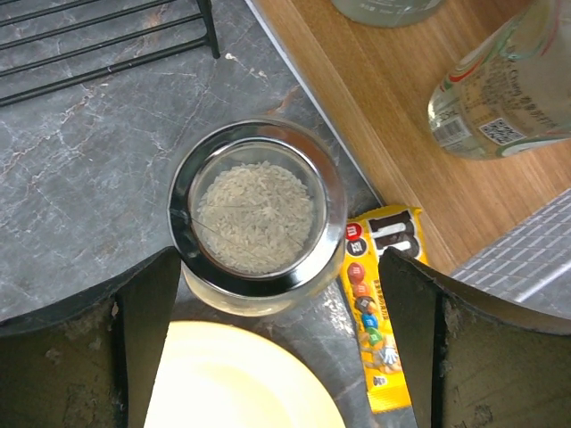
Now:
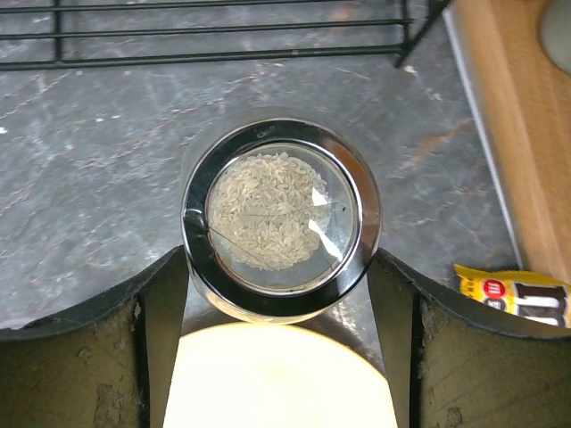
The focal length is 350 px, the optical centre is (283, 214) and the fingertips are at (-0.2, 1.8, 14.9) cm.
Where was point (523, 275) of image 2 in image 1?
[379, 211]
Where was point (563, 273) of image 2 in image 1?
[415, 199]
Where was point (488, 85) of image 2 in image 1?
[299, 51]
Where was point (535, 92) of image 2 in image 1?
[342, 47]
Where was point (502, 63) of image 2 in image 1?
[305, 29]
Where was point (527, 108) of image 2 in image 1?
[339, 62]
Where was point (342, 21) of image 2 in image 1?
[149, 28]
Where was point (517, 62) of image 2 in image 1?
[319, 25]
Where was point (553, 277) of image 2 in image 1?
[406, 205]
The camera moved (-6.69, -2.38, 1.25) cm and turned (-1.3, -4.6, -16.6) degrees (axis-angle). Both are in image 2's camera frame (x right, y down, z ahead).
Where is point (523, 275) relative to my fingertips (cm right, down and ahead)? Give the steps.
Match in image 1: (379, 211)
Lens distortion: small
With the camera's turn undone = (379, 211) rotated by (1.3, 4.6, 16.6) degrees = (407, 235)
Disparity in x = 407 − 523 = -116 px
Pixels from centre = 407 − 283 = 124 px
Depth = (focal length × move right − pixels from centre × move ahead) ÷ disparity = (350 × (-6.69) − 124 × 1.25) ÷ (-116) = (-2341.5 − 155) ÷ (-116) = -2496.5 ÷ (-116) = 21.5 cm
Right of the camera ≈ 14.9 cm
Down from the camera ≈ 3.8 cm
Offset = (right, down, depth) − fingertips = (14.9, 3.8, 21.5) − (-0.2, 1.8, 14.9) = (15.1, 2.0, 6.6) cm
Between the fingers? no
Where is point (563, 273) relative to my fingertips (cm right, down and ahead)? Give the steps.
Match in image 1: (415, 199)
Lens distortion: small
With the camera's turn undone = (415, 199) rotated by (1.3, 4.6, 16.6) degrees = (448, 234)
Disparity in x = 448 − 563 = -115 px
Pixels from centre = 448 − 283 = 165 px
Depth = (focal length × move right − pixels from centre × move ahead) ÷ disparity = (350 × (-6.69) − 165 × 1.25) ÷ (-115) = (-2341.5 − 206.25) ÷ (-115) = -2547.75 ÷ (-115) = 22.2 cm
Right of the camera ≈ 18.0 cm
Down from the camera ≈ 3.8 cm
Offset = (right, down, depth) − fingertips = (18.0, 3.8, 22.2) − (-0.2, 1.8, 14.9) = (18.2, 2.0, 7.3) cm
Between the fingers? no
